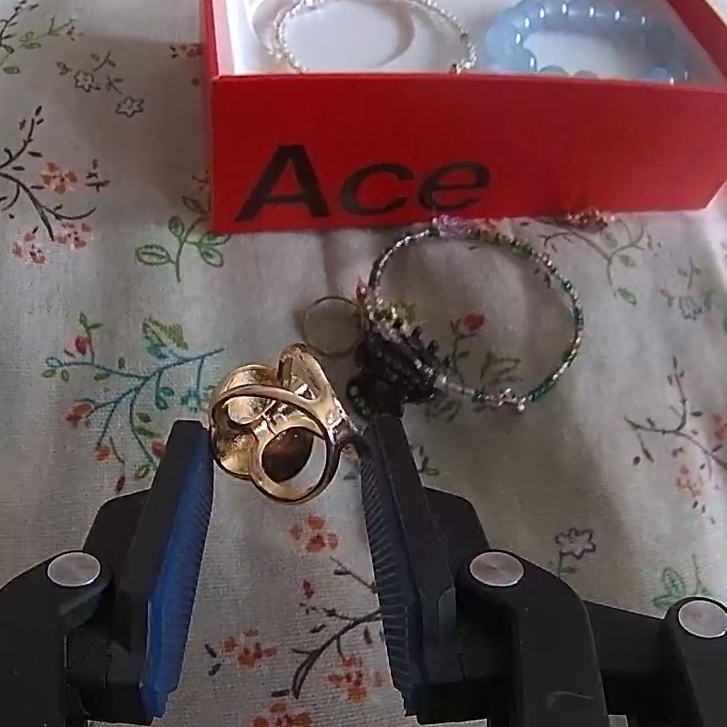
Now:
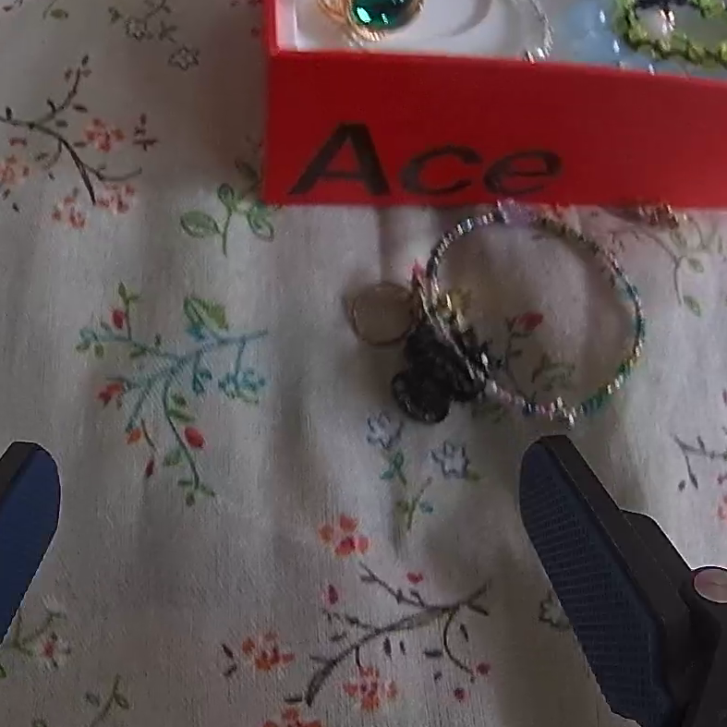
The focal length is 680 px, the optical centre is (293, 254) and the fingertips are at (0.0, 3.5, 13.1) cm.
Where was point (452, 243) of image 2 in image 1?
[392, 257]
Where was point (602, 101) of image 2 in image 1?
[524, 108]
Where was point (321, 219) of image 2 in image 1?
[268, 244]
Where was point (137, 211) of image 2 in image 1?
[93, 245]
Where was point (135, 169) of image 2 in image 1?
[89, 208]
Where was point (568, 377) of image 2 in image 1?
[514, 370]
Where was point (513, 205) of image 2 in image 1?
[447, 220]
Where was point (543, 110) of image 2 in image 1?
[469, 121]
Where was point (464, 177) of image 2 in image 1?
[399, 195]
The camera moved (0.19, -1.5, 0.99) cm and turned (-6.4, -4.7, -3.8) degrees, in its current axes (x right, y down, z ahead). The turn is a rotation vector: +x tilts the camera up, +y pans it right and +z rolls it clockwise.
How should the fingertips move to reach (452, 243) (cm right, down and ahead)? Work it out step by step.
In image 1: (392, 257)
Lens distortion: small
Without the rotation = (392, 257) rotated by (6.4, 4.7, 3.8) degrees = (453, 189)
Parallax in y = 189 - 243 = -54 px
Pixels from centre = 189 - 254 = -65 px
Depth = (focal length * move down - pixels from centre * move ahead) / parallax = (680 * (-1.5) - (-65) * 0.99) / (-54) = (-1020 - (-64.35)) / (-54) = -955.65 / (-54) = 17.7 cm
Right of the camera = (x - centre x) * depth / focal length = (452 - 293) * 17.7 / 680 = 4.1 cm
Down from the camera = (y - centre y) * depth / focal length = (243 - 254) * 17.7 / 680 = -0.3 cm
Offset = (right, down, depth) - fingertips = (4.1, -0.3, 17.7) - (0.0, 3.5, 13.1) = (4.1, -3.8, 4.6) cm
Would the fingertips close on that exact spot? no
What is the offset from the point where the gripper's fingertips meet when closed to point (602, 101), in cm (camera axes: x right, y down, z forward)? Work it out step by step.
In image 1: (524, 108)
Lens distortion: too large to triangulate
Estimated depth ≈ 14.7 cm
Right of the camera ≈ 7.3 cm
Down from the camera ≈ -3.7 cm
Offset = (right, down, depth) - fingertips = (7.3, -3.7, 14.7) - (0.0, 3.5, 13.1) = (7.3, -7.2, 1.6) cm
Would the fingertips close on that exact spot? no
